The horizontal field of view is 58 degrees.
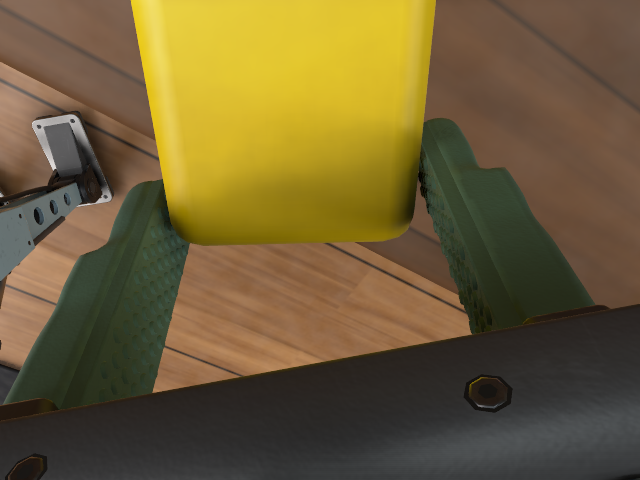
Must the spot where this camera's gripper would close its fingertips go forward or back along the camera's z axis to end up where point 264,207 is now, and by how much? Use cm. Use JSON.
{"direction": "back", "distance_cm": 2.0}

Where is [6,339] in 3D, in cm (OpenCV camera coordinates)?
(-77.5, 24.6, 143.3)

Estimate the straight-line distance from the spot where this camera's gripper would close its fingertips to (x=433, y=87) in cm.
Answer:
16.2

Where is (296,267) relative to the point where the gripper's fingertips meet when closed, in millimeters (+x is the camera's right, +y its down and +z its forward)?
(-48, 78, 1191)

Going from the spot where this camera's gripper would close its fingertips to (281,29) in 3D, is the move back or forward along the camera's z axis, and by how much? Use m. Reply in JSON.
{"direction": "back", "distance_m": 0.042}

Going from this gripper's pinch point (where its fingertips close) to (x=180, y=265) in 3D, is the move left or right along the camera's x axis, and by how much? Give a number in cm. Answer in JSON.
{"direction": "left", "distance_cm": 2.8}

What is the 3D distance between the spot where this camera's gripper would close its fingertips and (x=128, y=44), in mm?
163

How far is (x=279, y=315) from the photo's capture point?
56.10 inches

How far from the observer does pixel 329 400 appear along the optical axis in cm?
6.3

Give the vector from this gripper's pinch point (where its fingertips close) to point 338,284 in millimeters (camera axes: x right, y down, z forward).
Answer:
(50, 120, 1225)

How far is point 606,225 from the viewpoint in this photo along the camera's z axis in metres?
0.34

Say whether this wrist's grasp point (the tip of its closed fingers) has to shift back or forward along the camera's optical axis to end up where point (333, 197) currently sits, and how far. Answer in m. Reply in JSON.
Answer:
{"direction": "back", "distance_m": 0.021}

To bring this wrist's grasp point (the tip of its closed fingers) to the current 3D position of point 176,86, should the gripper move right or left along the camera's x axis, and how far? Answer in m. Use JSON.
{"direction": "left", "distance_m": 0.022}

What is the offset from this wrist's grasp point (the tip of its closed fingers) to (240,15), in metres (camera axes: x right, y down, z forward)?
(-0.008, -0.027, -0.044)

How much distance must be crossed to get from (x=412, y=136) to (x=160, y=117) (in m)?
0.05

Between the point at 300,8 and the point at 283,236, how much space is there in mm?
52

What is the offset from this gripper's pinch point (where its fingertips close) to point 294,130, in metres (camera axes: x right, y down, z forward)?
(0.001, -0.008, -0.031)

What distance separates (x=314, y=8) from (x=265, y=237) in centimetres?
5.3

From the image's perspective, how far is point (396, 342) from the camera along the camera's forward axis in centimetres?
149.4

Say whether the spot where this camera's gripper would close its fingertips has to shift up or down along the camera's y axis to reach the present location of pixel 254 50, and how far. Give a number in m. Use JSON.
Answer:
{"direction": "up", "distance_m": 0.022}
